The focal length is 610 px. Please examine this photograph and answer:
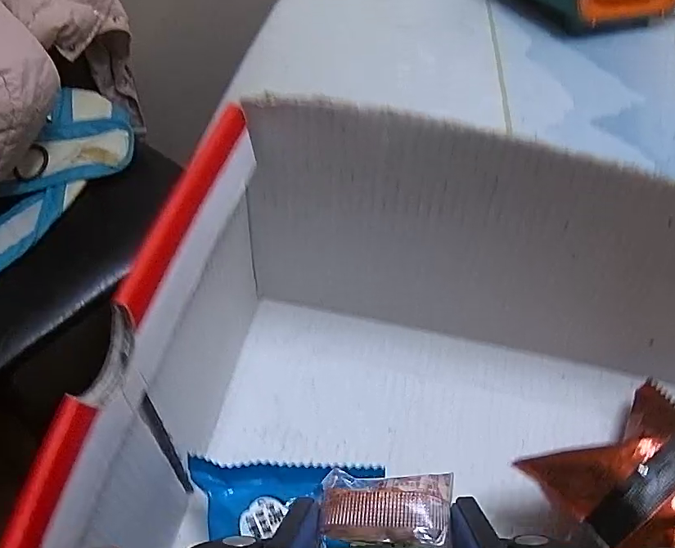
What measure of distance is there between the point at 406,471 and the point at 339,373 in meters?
0.051

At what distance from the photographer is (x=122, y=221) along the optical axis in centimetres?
73.2

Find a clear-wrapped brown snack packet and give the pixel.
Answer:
[385, 508]

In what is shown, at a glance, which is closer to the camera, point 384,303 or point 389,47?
point 384,303

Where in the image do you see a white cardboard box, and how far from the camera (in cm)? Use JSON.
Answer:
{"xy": [538, 229], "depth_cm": 21.5}

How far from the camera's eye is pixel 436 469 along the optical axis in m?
0.227

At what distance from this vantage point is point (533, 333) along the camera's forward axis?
254 millimetres

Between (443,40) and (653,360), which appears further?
(443,40)

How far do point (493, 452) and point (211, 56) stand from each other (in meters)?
1.044

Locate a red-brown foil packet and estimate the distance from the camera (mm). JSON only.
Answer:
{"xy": [660, 466], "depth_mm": 172}

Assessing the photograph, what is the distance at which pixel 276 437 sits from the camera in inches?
9.26

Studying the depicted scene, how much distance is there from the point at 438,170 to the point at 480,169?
15 millimetres

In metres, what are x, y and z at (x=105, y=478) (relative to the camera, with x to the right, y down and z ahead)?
(-0.059, 0.050, 0.141)

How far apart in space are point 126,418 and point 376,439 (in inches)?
4.57

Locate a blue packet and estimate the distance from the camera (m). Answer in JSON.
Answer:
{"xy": [244, 508], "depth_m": 0.184}

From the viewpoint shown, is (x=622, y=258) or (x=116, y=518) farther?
(x=622, y=258)

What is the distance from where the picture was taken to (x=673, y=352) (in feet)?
0.781

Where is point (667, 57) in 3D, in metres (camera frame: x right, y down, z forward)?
(0.294, -0.211, 0.481)

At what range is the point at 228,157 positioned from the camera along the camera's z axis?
0.196 m

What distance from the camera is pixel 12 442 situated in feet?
3.204

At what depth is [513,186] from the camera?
20.5 centimetres
